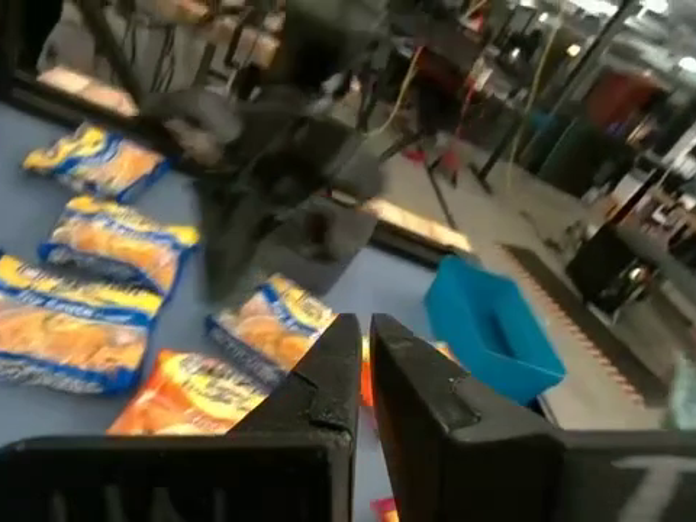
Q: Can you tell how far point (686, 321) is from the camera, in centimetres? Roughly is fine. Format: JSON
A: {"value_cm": 312}
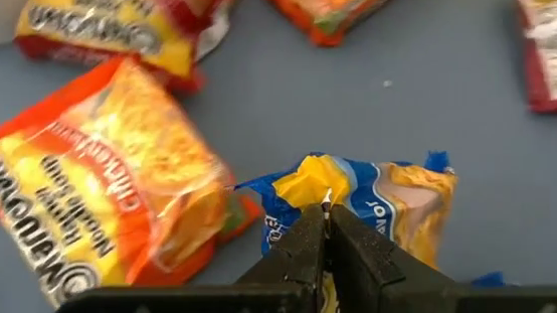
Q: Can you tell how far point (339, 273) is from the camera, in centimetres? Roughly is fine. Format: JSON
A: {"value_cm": 9}
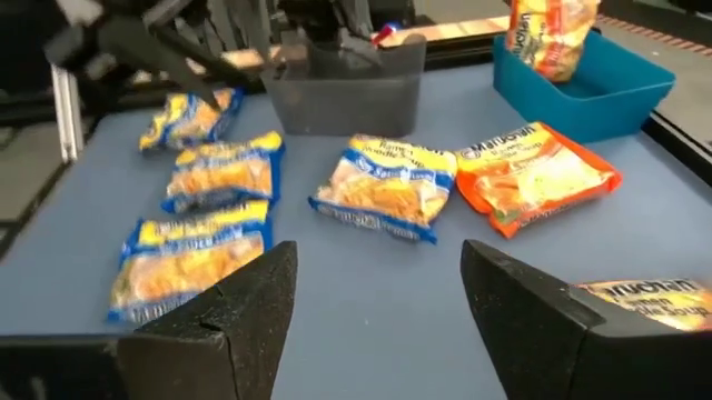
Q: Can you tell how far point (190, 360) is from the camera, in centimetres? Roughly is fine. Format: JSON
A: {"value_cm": 5}
